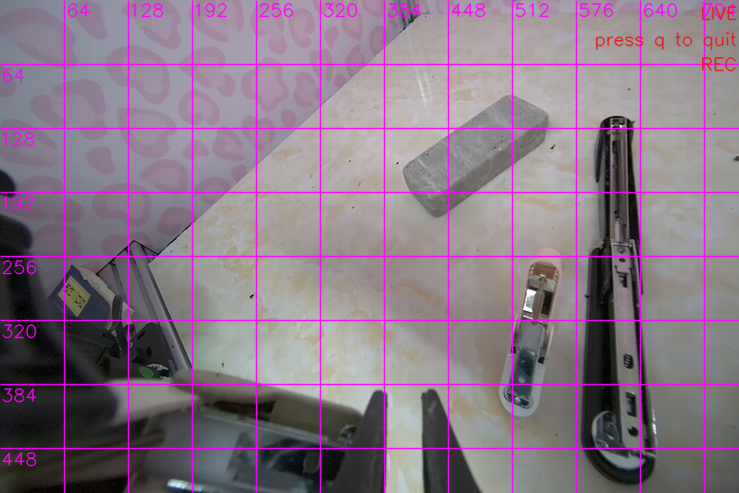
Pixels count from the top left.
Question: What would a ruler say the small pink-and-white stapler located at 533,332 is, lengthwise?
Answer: approx. 113 mm

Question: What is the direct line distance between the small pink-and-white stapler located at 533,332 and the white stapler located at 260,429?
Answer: approx. 192 mm

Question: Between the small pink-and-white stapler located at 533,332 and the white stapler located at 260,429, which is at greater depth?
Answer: the small pink-and-white stapler

